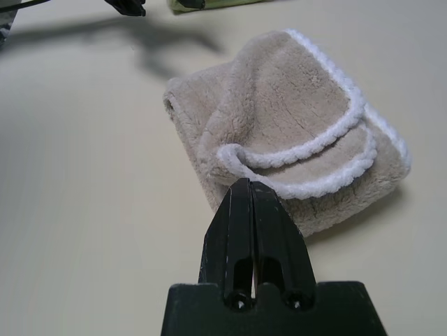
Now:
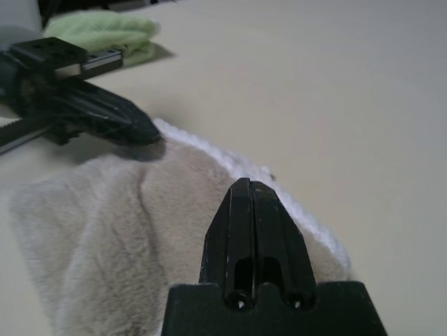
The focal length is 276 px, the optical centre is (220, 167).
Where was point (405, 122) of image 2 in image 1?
out of view
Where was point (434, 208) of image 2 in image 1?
out of view
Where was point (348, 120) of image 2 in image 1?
out of view
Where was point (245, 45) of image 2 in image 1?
out of view
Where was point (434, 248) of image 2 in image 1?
out of view
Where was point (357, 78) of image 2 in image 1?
out of view
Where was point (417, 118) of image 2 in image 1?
out of view
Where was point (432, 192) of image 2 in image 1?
out of view
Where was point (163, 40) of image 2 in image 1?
out of view
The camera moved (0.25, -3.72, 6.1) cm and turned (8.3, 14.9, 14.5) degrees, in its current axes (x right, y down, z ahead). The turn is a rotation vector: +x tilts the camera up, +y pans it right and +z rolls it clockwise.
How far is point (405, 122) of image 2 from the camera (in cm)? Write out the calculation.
Same point in image 1: out of view, so can't triangulate
Depth by eye ≈ 29.1 cm
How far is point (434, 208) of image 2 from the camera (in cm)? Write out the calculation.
Same point in image 1: out of view, so can't triangulate
Depth by eye ≈ 20.5 cm
